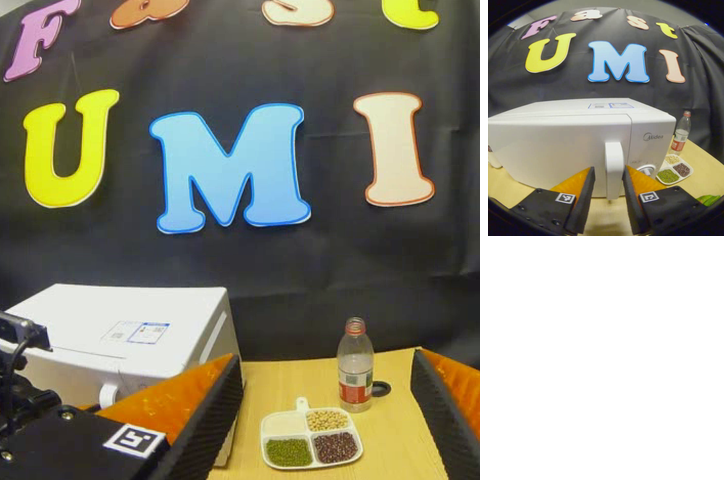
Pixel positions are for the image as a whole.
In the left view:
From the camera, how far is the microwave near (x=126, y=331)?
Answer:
434mm
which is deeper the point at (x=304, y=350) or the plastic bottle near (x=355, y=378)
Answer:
The point at (x=304, y=350)
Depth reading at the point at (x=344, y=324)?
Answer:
684mm
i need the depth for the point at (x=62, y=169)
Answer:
700mm
